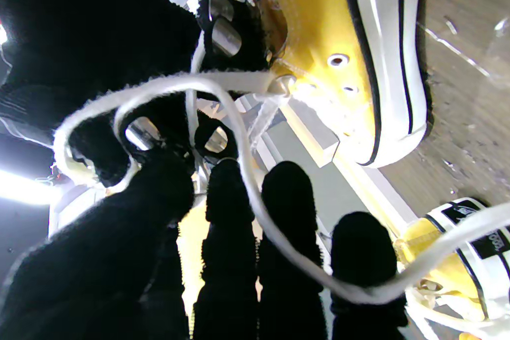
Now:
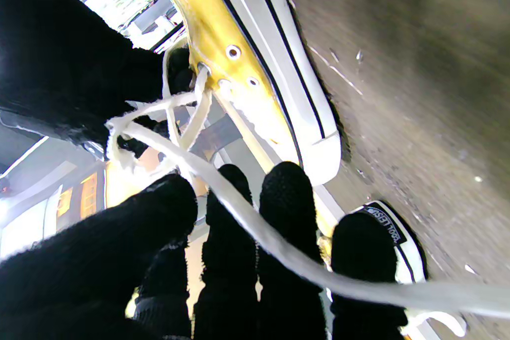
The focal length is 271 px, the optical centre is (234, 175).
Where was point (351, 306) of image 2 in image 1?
on the gripper
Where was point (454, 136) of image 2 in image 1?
out of view
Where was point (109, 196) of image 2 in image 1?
hidden
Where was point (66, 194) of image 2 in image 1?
hidden
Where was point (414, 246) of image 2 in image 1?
out of view
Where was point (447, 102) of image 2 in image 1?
out of view
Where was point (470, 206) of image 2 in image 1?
out of view
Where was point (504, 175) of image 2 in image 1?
out of view
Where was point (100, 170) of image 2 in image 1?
hidden
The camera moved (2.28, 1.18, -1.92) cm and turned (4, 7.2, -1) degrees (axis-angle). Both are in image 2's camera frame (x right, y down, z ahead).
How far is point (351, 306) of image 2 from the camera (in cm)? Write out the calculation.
In image 1: it moves with the camera, so can't triangulate
Depth by eye ~ 8.0 cm
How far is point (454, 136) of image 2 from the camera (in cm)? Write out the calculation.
In image 1: out of view, so can't triangulate
Depth by eye ~ 9.9 cm
